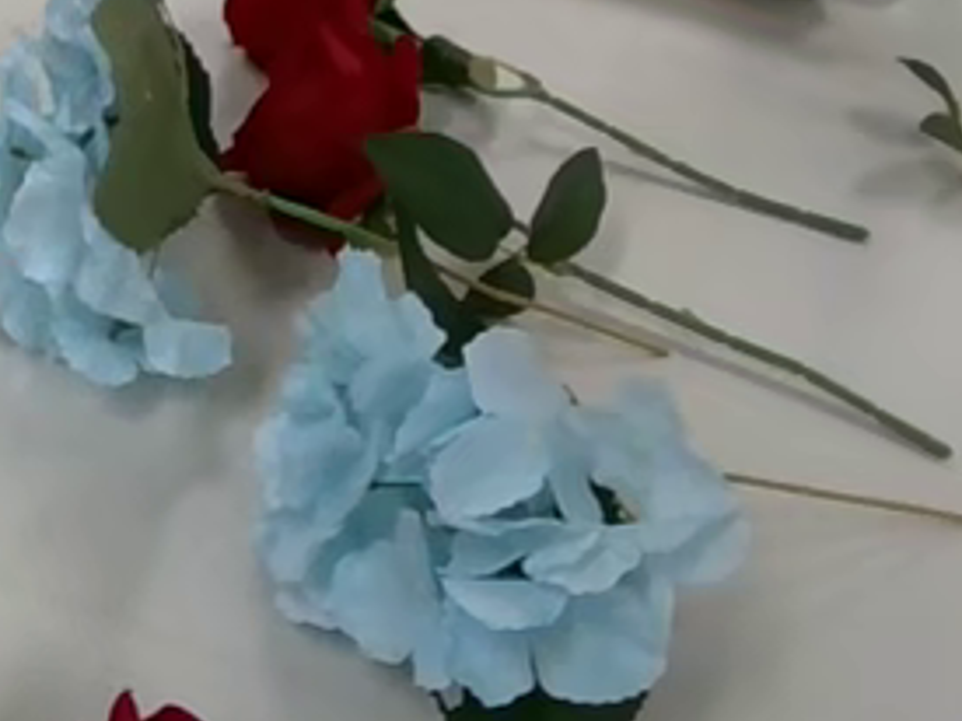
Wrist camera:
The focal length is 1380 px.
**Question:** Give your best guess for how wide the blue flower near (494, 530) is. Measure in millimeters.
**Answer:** 92 mm.

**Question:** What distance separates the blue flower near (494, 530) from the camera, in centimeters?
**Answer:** 36.4 cm.

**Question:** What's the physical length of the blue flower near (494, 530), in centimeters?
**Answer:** 12.9 cm.

